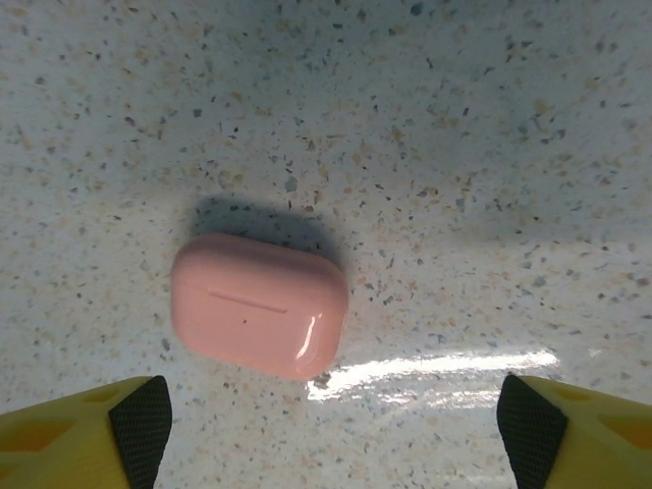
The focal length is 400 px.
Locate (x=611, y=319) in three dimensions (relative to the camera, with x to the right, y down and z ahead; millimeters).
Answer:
(90, 22, 125)

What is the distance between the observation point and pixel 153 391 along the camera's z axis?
0.086 meters

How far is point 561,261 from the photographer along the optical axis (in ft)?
0.403

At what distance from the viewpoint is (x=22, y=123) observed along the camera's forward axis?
0.475 feet

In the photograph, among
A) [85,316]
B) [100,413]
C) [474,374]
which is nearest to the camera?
[100,413]

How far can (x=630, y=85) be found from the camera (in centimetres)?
10.7

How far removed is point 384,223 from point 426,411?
0.239 feet

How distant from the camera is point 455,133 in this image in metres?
0.118

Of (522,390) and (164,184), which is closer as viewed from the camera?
(522,390)

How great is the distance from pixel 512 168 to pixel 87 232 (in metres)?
0.153

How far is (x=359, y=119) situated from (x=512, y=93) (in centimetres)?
4.4

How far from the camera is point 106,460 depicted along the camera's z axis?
6.9 cm

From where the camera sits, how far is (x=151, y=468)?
8.6 cm

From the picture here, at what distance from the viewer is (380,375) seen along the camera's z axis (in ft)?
0.481

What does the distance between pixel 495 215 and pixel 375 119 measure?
4.7cm

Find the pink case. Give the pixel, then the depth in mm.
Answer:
(258, 306), 122 mm

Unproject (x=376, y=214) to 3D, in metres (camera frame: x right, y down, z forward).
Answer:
(0.016, -0.011, 0.130)

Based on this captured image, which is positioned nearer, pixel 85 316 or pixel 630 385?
pixel 630 385
